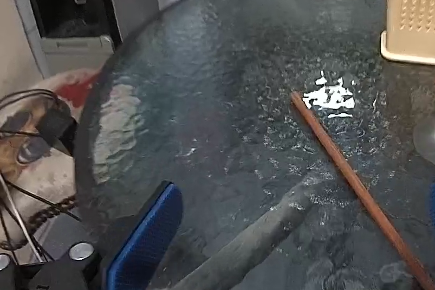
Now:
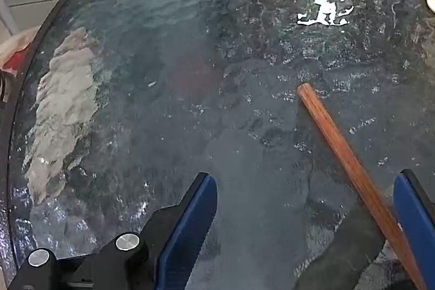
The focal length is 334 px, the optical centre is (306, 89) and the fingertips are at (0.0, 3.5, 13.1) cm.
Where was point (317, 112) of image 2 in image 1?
[303, 109]
